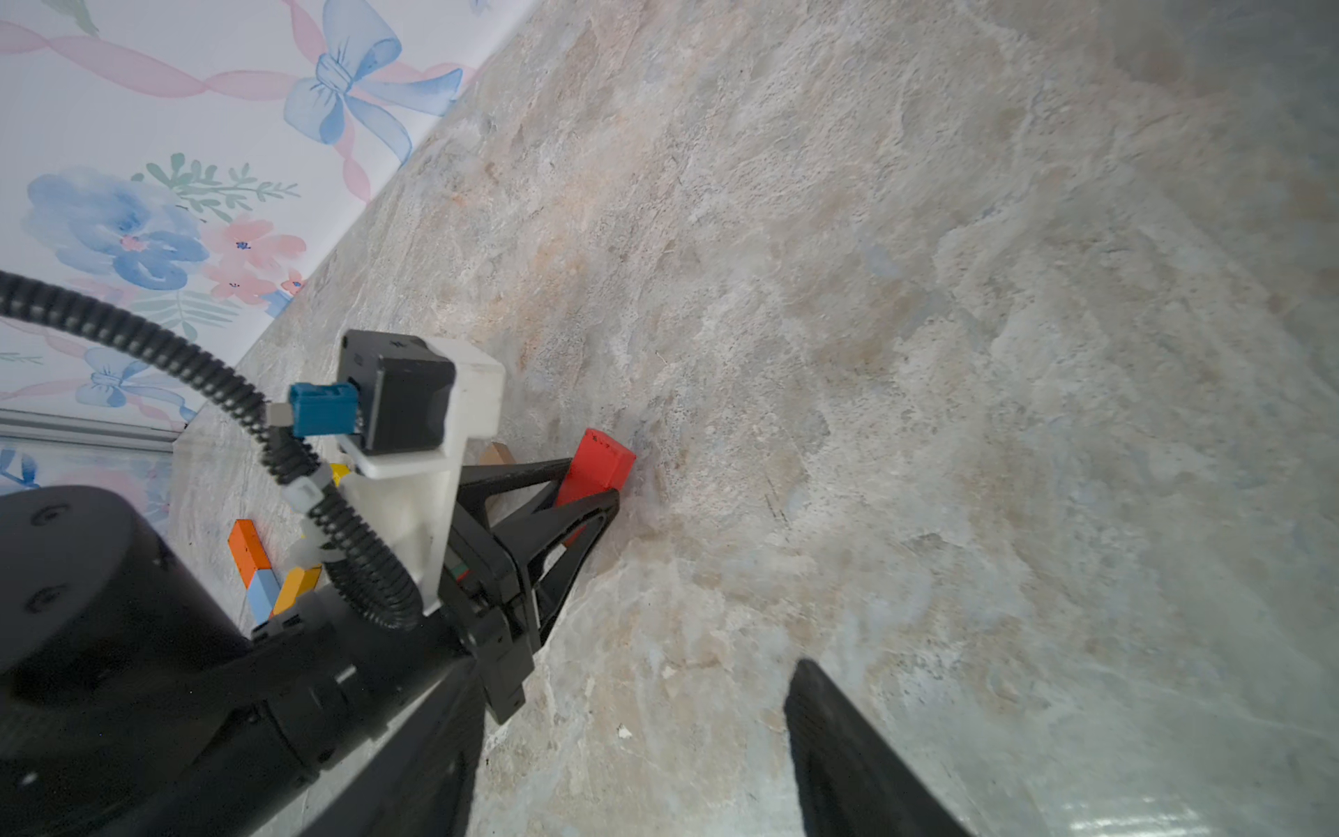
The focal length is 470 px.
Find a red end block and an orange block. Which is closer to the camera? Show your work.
Red end block: at (602, 463), depth ~ 25.9 cm
Orange block: at (244, 542), depth ~ 51.8 cm
Depths: 25.9 < 51.8
Closer to the camera: red end block
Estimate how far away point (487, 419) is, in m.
0.170
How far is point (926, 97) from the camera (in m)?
0.231
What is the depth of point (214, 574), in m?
0.579
